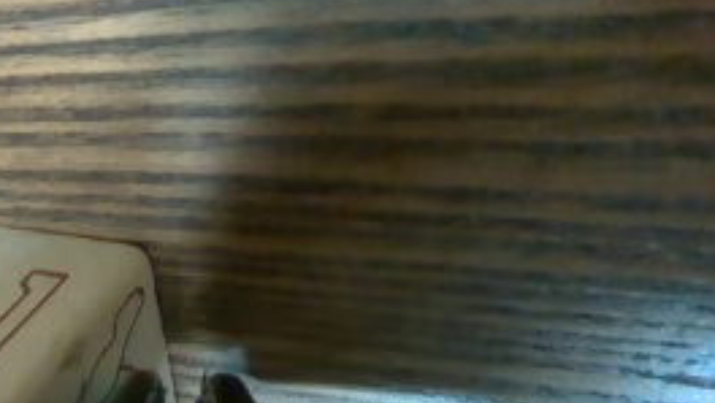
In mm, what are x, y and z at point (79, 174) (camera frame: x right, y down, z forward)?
(-32, -3, 97)

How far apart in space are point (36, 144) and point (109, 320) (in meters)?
0.022

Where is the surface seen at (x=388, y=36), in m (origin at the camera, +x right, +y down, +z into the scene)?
(0.003, -0.015, 0.080)

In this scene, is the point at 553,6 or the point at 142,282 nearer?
the point at 553,6

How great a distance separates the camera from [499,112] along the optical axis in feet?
0.266

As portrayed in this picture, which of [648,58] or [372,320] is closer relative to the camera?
[648,58]

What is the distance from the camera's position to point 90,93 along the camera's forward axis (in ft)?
0.300

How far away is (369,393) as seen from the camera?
0.334 ft

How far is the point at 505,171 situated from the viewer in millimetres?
84

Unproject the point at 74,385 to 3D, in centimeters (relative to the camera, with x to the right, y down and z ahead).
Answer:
(-2.8, 1.9, 8.6)

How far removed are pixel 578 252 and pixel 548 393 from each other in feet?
0.056

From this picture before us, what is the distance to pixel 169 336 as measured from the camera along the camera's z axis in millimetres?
106

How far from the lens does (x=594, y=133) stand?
0.080 meters

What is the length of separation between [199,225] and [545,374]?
0.038 meters

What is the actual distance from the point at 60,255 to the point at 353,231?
0.035m

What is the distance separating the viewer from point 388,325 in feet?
0.316

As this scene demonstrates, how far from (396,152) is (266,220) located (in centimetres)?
1.7

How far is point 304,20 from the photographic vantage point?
0.266 feet

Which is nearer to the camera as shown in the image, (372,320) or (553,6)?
(553,6)

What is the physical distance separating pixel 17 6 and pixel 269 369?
0.050 meters

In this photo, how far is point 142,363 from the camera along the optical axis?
0.332 ft
